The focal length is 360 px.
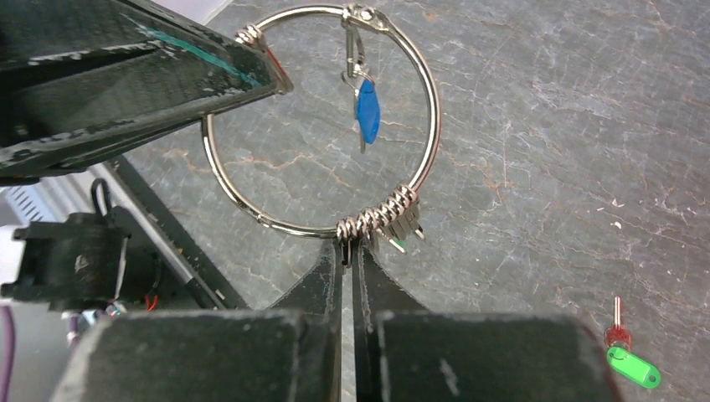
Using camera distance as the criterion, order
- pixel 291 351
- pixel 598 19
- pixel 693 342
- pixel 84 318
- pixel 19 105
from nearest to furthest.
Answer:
pixel 291 351, pixel 19 105, pixel 693 342, pixel 84 318, pixel 598 19

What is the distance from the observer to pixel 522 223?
40.3 cm

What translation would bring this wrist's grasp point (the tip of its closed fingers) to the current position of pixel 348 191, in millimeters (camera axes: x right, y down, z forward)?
(-4, -30, 291)

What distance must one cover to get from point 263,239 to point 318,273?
349 mm

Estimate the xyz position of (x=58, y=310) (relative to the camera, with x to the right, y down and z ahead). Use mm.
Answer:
(-261, 96, 315)

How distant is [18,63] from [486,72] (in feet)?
1.538

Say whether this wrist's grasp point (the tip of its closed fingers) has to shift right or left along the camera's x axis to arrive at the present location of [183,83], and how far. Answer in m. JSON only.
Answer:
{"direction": "left", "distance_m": 0.054}

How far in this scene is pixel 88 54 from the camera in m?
0.104

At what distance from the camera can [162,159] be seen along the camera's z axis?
489 millimetres

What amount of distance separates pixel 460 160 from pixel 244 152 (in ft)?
0.905

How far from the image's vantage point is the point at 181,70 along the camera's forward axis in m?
0.117

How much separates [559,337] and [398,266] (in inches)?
14.97

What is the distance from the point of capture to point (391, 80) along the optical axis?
0.478m

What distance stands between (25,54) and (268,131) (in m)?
0.384

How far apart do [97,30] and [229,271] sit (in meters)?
0.358

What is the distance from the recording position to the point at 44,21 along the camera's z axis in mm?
103

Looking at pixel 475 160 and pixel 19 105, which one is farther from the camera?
pixel 475 160

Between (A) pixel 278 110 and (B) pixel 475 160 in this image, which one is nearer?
(B) pixel 475 160

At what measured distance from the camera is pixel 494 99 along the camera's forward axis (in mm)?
451

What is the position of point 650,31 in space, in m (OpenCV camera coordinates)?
(0.373, -0.215, 0.450)

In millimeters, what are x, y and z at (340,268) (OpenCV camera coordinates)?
(-4, 20, 109)

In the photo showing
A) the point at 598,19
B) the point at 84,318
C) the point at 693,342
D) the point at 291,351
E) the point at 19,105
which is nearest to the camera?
the point at 291,351

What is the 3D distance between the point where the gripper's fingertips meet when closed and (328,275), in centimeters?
4.9

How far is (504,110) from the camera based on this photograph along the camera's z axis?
0.445 meters

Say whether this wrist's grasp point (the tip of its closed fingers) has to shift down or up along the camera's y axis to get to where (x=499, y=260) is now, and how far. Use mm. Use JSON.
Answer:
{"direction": "down", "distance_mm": 46}

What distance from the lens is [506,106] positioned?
446 millimetres

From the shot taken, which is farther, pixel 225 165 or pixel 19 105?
pixel 225 165
